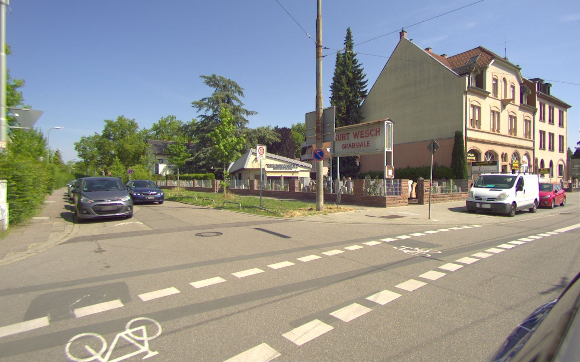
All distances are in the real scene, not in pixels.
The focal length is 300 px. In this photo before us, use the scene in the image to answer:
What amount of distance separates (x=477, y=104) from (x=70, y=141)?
85741 mm

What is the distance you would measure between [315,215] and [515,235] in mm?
6136

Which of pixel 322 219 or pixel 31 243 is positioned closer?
pixel 31 243

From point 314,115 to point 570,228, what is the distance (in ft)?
31.6

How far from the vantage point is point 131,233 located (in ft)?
25.8

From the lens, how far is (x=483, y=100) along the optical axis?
92.3ft

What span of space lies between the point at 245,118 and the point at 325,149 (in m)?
57.4

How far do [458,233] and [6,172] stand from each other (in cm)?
1331

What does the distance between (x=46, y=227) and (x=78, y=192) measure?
4.72 ft

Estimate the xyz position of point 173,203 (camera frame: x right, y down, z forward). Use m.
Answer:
(-6.83, 1.51, 18.13)

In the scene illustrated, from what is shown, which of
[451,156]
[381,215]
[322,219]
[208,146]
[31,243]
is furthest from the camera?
[451,156]

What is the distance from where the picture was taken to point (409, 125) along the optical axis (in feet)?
99.6

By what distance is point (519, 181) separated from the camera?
1432cm

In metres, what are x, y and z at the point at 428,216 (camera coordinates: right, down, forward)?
(5.80, 1.51, 12.23)

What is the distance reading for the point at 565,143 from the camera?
133 feet

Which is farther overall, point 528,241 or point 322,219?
point 322,219

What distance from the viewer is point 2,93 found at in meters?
13.2

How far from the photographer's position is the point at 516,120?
32.4 metres

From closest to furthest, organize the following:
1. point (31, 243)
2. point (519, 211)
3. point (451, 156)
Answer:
point (31, 243) → point (519, 211) → point (451, 156)

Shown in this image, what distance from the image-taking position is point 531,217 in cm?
1305

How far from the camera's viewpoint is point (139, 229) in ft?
28.4

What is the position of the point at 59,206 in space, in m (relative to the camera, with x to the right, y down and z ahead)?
(-7.06, 0.87, 9.35)

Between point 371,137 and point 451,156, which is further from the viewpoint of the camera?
point 451,156
